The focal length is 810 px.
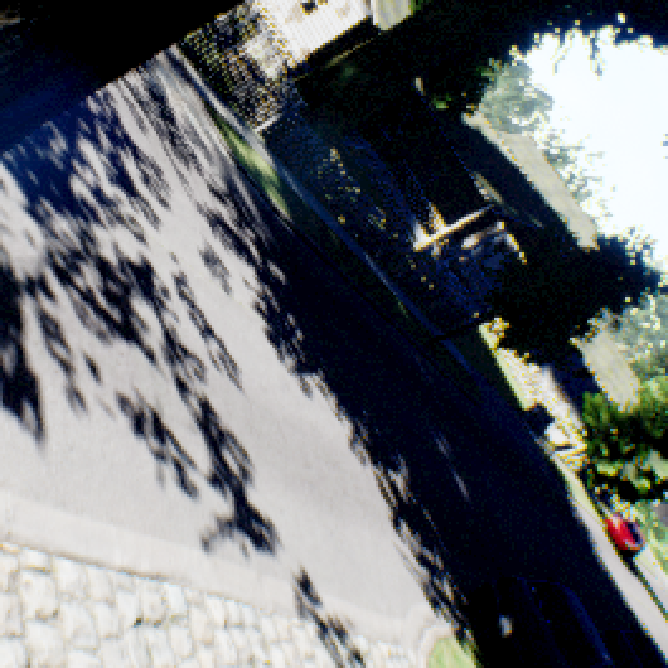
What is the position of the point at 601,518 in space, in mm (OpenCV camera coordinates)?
(15382, 10127, 56426)

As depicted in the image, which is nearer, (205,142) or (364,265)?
(205,142)

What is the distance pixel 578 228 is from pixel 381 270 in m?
39.5

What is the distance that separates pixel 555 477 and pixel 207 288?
3602 cm

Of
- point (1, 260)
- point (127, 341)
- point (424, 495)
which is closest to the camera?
point (1, 260)

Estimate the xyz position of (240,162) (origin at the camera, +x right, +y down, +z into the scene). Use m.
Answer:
(-2.10, -3.86, 17.71)

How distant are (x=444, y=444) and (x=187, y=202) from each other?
1210 cm

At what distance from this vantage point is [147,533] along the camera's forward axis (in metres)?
7.66

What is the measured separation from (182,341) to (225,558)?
107 inches

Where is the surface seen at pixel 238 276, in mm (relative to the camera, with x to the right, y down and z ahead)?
(-1664, -1030, 13801)

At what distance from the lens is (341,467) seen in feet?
45.6

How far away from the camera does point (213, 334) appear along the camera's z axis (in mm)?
11443

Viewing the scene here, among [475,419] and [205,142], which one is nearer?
[205,142]

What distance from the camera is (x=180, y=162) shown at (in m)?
13.8

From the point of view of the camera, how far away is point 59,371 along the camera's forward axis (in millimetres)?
7398

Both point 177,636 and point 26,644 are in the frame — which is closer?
point 26,644

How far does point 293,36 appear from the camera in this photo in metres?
34.3

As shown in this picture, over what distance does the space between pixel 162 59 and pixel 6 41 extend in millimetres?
15892

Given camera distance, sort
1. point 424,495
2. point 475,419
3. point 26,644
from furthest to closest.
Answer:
point 475,419 > point 424,495 > point 26,644

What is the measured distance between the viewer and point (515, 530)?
1026 inches

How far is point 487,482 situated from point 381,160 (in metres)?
20.4

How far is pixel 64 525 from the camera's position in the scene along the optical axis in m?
6.55

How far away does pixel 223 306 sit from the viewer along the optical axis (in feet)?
40.6
